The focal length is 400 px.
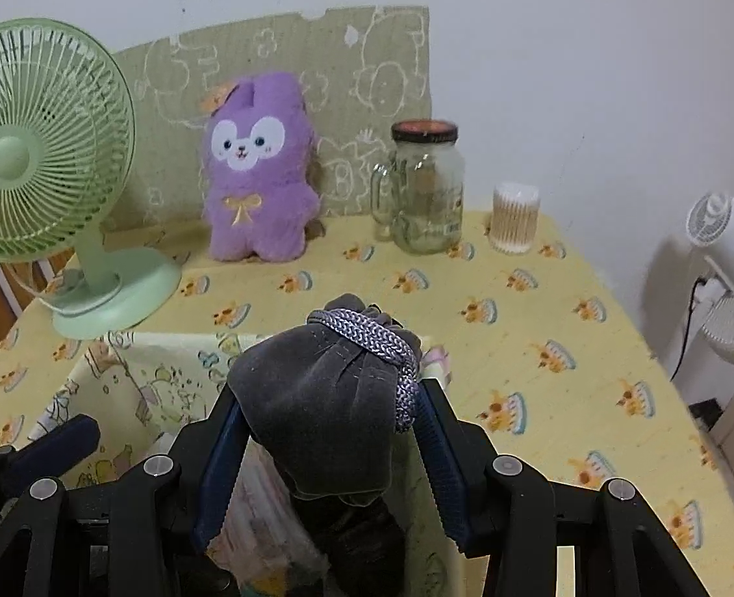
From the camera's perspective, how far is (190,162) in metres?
0.487

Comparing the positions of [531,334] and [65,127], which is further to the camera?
[531,334]

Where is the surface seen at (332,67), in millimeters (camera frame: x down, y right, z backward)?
(-280, -38, -429)

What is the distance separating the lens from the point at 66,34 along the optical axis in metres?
0.187

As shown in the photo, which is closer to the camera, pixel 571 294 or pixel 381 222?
pixel 571 294

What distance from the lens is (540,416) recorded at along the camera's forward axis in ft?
0.853

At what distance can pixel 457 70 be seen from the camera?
0.434m

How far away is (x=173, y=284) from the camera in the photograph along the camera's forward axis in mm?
416

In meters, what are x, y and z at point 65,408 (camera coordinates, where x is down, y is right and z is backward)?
(0.059, -0.155, -0.159)

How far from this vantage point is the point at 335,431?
0.100m

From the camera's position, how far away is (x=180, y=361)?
0.661ft

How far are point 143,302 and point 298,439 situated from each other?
14.10 inches

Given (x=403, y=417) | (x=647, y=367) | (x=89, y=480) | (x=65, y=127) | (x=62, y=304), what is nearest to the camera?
(x=403, y=417)

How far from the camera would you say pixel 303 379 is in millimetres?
104

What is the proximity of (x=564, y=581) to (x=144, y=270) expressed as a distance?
487 mm

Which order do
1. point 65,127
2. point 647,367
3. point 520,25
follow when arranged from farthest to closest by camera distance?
point 520,25
point 647,367
point 65,127

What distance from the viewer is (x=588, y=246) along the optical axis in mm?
582

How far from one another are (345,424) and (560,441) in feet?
0.683

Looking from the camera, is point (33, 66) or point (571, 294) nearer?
point (33, 66)

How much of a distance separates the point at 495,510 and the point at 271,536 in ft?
0.409

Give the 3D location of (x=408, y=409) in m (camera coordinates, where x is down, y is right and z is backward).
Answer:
(0.031, 0.012, -0.108)

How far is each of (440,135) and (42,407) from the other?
0.465 meters

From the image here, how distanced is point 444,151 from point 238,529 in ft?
1.222
